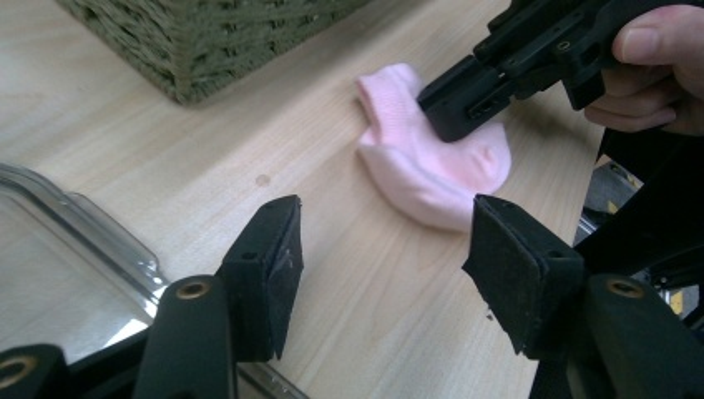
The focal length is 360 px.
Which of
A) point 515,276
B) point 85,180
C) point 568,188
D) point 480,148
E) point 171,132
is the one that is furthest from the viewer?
point 568,188

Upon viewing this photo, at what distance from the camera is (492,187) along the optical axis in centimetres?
19.2

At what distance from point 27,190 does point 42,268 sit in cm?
3.0

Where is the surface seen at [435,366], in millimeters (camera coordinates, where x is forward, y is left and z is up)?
(149, -34, -69)

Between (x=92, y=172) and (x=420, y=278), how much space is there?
14.2cm

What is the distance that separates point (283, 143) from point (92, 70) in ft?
0.288

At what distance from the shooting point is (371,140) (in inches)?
7.32

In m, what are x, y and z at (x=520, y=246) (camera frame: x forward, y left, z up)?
(0.076, -0.035, -0.010)

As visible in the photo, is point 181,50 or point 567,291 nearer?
point 567,291

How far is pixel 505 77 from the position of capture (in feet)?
0.569

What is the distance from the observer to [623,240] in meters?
0.391

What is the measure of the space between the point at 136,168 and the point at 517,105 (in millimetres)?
241

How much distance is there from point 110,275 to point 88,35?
116mm

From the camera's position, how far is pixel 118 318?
0.118 m

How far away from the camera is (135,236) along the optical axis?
0.132 meters

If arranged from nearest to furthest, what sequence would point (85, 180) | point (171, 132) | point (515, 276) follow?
point (515, 276) < point (85, 180) < point (171, 132)

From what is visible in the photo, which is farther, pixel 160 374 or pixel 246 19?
pixel 246 19

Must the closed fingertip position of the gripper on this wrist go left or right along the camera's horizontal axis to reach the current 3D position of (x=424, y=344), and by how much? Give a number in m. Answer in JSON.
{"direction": "right", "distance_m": 0.021}

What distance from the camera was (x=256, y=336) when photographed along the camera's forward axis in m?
0.072

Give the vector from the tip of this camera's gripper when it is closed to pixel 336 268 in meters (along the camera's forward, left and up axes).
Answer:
(0.040, 0.017, -0.022)

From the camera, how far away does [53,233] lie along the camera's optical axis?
0.122 meters

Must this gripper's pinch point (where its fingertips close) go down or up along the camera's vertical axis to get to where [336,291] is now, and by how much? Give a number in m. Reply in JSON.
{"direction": "down", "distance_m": 0.031}

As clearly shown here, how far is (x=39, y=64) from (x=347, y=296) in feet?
0.530

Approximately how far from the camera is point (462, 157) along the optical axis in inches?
7.67

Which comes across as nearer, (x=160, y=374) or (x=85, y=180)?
(x=160, y=374)

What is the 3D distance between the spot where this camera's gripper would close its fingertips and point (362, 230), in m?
0.054

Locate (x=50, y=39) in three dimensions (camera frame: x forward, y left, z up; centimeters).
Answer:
(15.7, 13.2, 7.0)
